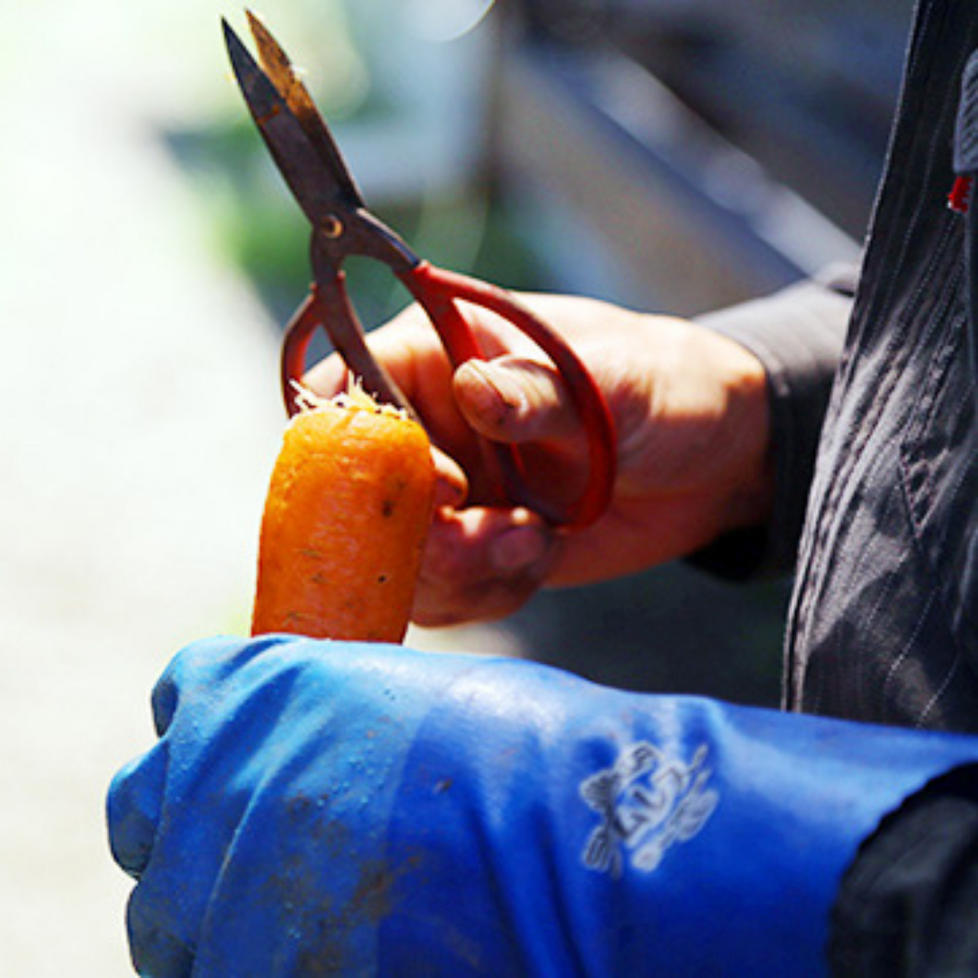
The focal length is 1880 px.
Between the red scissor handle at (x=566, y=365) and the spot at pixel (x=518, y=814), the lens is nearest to the spot at pixel (x=518, y=814).
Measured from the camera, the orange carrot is 51.0 cm away.
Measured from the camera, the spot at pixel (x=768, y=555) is 65.2 cm away.
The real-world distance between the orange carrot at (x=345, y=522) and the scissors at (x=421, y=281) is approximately 8.9 cm.
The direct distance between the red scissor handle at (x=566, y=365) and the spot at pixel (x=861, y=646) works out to 13.8 cm.
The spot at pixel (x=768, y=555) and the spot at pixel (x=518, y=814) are 25.6 cm apart.
